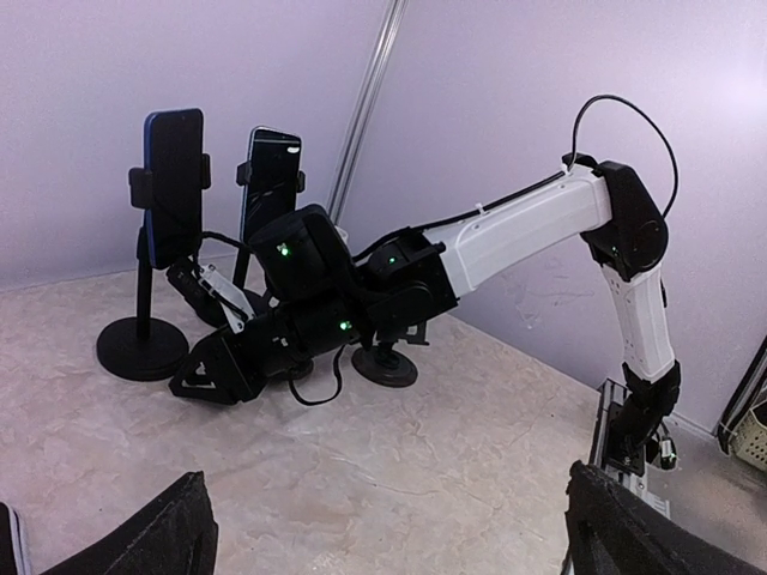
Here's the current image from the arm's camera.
Query: Would the hand remain short of the phone at pixel (x=171, y=132) following a 400 mm forward move along its axis? Yes or no?
Result: no
Query: I'm the arm. In my wrist camera, how far is the phone at pixel (x=171, y=132) above or below where I'm pointing? No need to be exact.
Result: up 68 mm
Query: Checking alignment with the phone at pixel (x=171, y=132): does the arm go left or right?
Result: left
